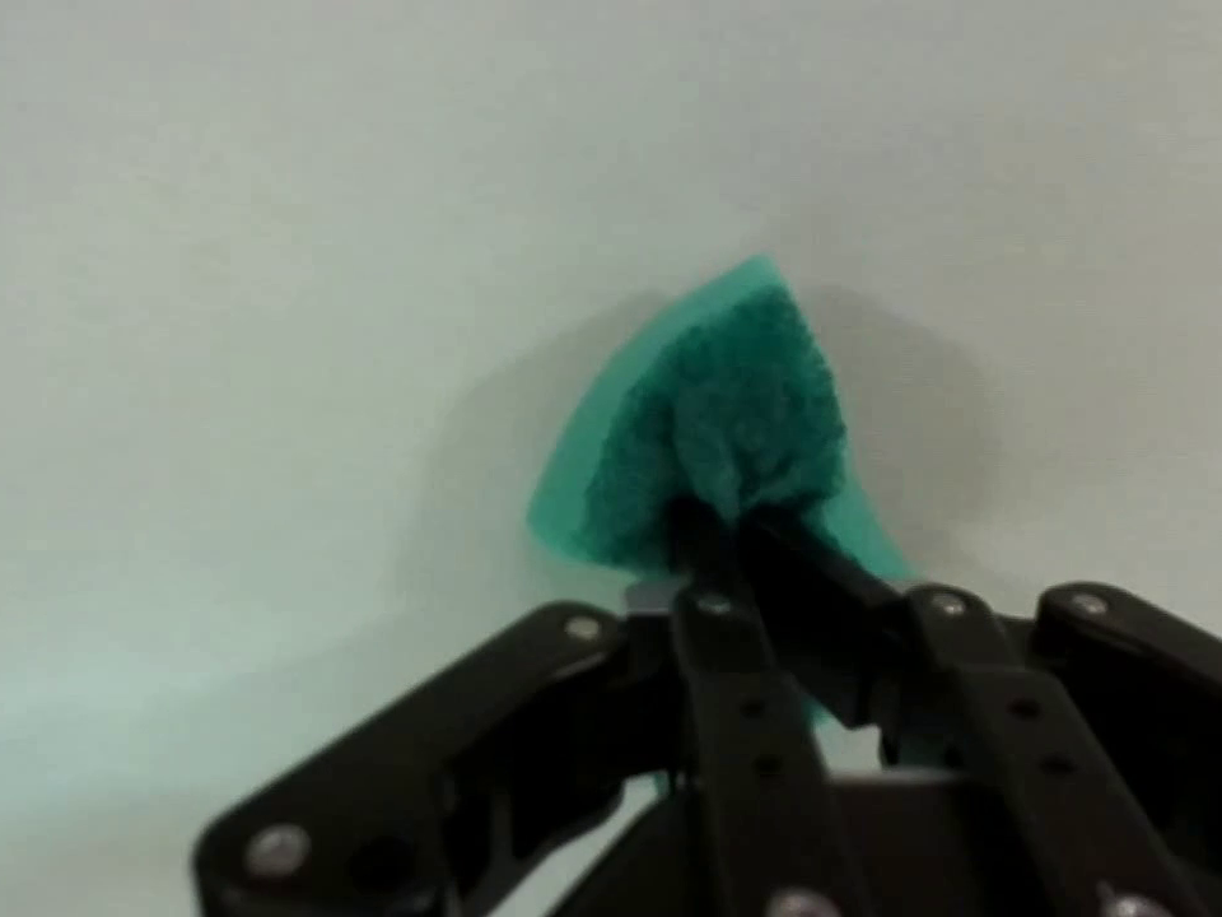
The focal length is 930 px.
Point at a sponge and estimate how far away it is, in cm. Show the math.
Pixel: (741, 395)
Opposite edges: (534, 533), (843, 412)
Span in pixels = √((843 − 534)² + (533 − 412)²) = 332 px
Real span ≈ 6.0 cm
Depth = focal length × real span ÷ span in pixels = 930 × 6.0 ÷ 332 = 16.8 cm
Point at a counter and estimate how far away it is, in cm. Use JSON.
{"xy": [125, 320], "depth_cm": 16.7}
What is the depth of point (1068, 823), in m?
0.079
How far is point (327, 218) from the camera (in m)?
0.165
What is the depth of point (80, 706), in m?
0.179
